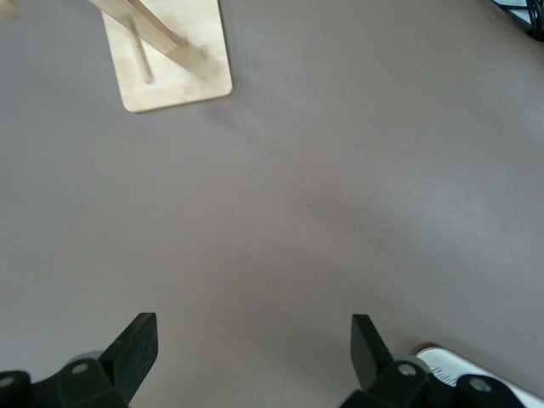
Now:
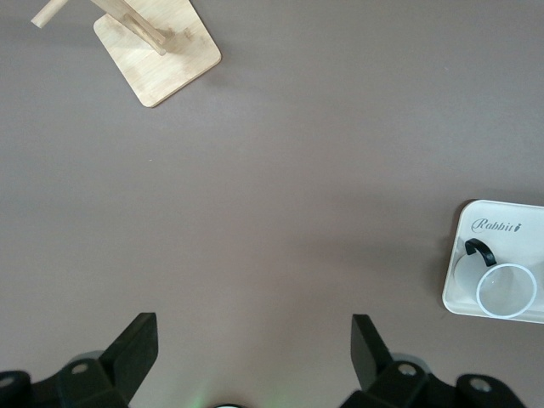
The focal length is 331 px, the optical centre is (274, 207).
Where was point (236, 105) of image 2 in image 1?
[228, 149]
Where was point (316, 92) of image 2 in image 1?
[319, 170]
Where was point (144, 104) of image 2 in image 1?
[127, 108]
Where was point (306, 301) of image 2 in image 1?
[224, 377]
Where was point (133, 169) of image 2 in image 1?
[89, 170]
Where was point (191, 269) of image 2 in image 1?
[114, 298]
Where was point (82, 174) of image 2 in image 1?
[29, 152]
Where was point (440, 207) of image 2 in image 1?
[400, 337]
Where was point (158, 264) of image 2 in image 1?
[79, 280]
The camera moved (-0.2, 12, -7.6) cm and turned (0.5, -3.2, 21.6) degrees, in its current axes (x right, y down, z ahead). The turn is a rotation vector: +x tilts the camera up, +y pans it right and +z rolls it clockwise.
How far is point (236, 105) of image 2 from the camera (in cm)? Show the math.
Same point in image 1: (228, 149)
Lens distortion: small
Without the rotation = (228, 149) rotated by (-0.5, 3.2, -21.6) degrees = (229, 170)
Parallax in y = 170 - 105 = 65 px
Pixels from centre = 170 - 207 = -37 px
Depth = (focal length * move down - pixels from centre * move ahead) / parallax = (331 * 12 - (-37) * (-7.6)) / 65 = (3972 - 281.2) / 65 = 3690.8 / 65 = 56.8 cm
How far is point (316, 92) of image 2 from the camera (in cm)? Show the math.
Same point in image 1: (319, 170)
Lens distortion: small
Without the rotation = (319, 170) rotated by (-0.5, 3.2, -21.6) degrees = (321, 155)
Parallax in y = 155 - 92 = 63 px
Pixels from centre = 155 - 207 = -52 px
Depth = (focal length * move down - pixels from centre * move ahead) / parallax = (331 * 12 - (-52) * (-7.6)) / 63 = (3972 - 395.2) / 63 = 3576.8 / 63 = 56.8 cm
